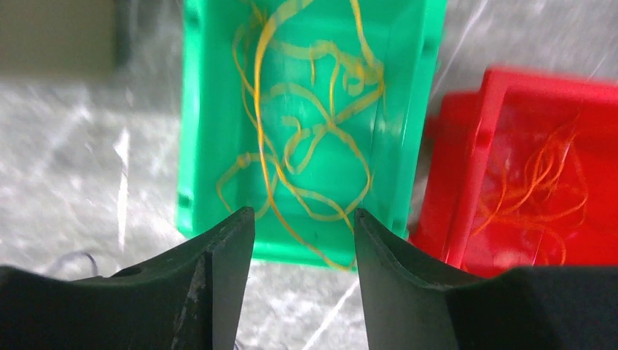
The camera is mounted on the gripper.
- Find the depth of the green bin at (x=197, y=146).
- 6.3 inches.
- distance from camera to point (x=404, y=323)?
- 2.4 inches.
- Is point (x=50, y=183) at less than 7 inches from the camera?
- No.
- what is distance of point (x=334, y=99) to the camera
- 8.8 inches.
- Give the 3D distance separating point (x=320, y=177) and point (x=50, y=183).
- 8.3 inches.
